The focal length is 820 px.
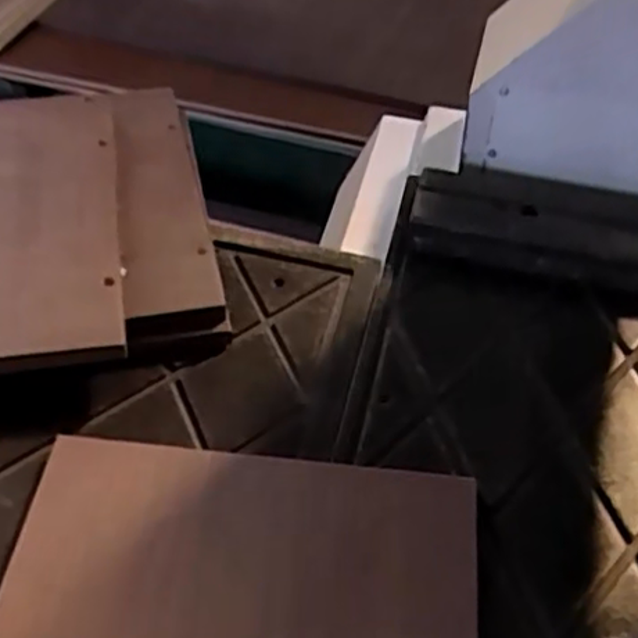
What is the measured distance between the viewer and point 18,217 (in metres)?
0.686

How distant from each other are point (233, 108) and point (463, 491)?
1333mm

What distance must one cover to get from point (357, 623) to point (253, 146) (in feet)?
5.174

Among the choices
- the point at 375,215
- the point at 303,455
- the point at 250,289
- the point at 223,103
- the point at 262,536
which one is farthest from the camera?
the point at 223,103

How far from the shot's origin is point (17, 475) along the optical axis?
597 millimetres

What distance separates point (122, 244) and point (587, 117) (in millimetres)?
430

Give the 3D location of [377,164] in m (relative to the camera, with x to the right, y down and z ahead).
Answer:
(0.066, -0.172, 0.917)

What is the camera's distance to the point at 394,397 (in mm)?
651

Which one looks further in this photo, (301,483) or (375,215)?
(375,215)

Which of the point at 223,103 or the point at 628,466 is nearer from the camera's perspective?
the point at 628,466

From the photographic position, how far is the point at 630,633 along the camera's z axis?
0.527m

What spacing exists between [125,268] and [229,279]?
93mm

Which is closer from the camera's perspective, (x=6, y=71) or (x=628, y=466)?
(x=628, y=466)

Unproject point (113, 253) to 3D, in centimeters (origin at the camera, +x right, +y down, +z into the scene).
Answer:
(-16.5, -5.3, 67.7)

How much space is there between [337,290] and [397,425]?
5.83 inches

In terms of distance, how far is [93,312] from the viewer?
2.023ft

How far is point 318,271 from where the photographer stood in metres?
0.741

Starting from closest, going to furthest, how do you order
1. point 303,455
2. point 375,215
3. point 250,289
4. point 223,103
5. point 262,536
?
1. point 262,536
2. point 303,455
3. point 250,289
4. point 375,215
5. point 223,103

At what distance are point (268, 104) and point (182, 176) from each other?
0.984m

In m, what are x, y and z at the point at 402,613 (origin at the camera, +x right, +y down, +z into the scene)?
(0.052, 0.183, 0.502)

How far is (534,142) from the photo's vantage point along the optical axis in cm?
77.3

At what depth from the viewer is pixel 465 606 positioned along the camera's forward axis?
49.9cm

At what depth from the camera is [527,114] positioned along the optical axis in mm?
752
